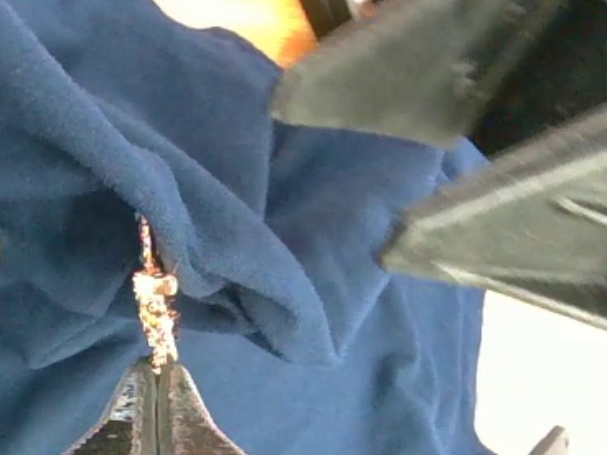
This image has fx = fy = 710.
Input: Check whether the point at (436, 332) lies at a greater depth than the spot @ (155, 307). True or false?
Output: true
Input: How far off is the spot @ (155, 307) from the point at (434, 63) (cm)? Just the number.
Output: 10.2
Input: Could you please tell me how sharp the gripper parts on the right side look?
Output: Somewhat blurry.
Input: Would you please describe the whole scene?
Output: A rumpled piece of soft-looking blue fabric fills most of the view. Dark grey, pointed gripper parts reach in from the right and the bottom, and a narrow, glittering patch shows just above the tip of the bottom one. The background is bright white at the lower right, with an orange glow at the top.
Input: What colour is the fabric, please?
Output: The fabric is blue.
